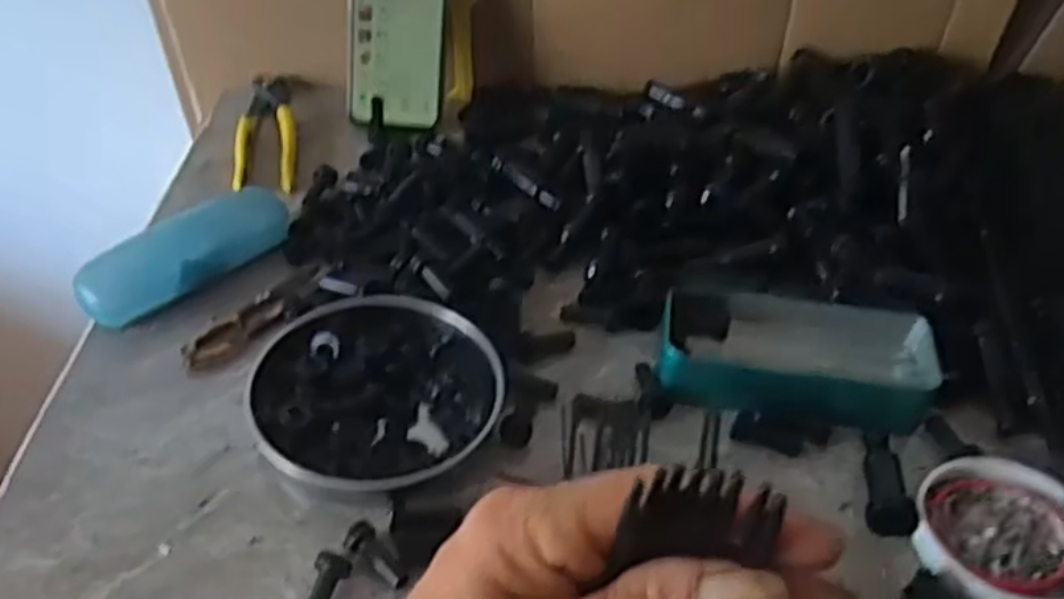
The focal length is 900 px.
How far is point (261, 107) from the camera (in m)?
0.712
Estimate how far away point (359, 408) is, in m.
0.490
